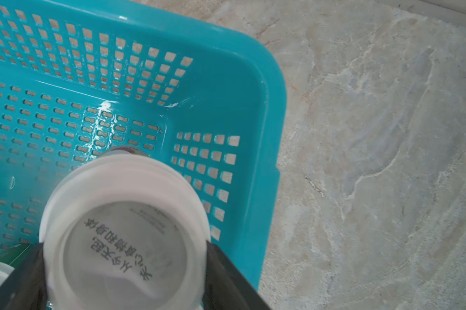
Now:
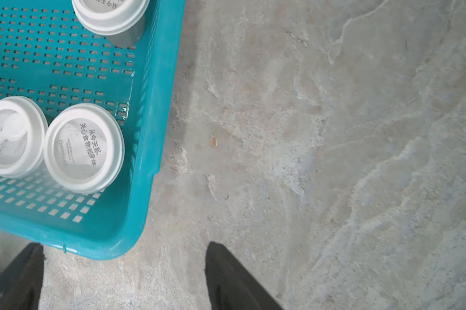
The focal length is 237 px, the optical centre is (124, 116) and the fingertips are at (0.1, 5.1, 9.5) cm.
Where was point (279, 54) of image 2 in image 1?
[297, 201]
